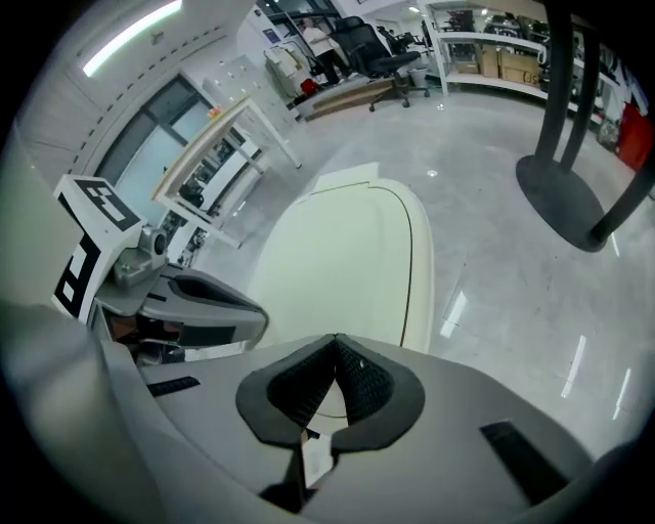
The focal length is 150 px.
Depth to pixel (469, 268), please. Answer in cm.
40.1 centimeters
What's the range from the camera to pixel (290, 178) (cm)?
127.2 centimeters
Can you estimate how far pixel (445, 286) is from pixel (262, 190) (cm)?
174.8 centimeters
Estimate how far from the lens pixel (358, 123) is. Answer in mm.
1214 millimeters
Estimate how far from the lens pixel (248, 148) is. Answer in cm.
263.3 centimeters
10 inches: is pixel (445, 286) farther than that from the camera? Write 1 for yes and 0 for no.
1
